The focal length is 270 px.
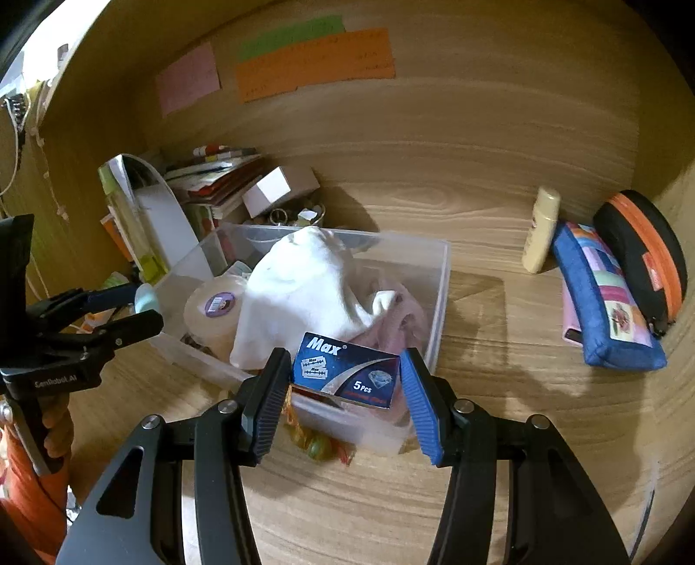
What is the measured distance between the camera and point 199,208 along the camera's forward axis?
0.289 m

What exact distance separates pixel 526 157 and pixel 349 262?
0.242m

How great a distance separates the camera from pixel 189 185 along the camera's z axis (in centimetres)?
25.7

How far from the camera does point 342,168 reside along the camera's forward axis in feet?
1.037

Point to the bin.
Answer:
[439, 278]

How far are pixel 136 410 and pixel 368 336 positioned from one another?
0.842 feet

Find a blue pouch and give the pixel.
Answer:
[604, 304]

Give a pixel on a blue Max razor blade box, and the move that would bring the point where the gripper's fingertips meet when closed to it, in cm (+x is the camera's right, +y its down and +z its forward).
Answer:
[345,370], offset (0.0, -0.1, -1.3)

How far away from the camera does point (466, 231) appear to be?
0.314 metres

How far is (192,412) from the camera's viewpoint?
199 millimetres

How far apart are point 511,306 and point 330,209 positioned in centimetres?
26.0

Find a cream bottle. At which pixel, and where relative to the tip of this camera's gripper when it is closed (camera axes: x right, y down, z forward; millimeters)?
(541, 230), offset (211, -100, 96)

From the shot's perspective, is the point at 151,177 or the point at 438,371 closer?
the point at 438,371

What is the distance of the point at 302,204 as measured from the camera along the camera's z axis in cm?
32.3

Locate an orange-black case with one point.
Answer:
[647,257]

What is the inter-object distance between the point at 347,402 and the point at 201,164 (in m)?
0.334

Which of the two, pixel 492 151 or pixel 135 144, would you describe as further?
pixel 135 144

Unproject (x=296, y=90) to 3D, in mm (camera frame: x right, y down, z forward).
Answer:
(-57, -242, 257)

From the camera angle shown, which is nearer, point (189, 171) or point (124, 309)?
point (189, 171)

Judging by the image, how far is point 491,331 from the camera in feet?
0.726

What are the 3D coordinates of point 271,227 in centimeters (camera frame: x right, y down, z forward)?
(-7.5, -6.4, 26.7)

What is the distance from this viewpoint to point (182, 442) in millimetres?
60
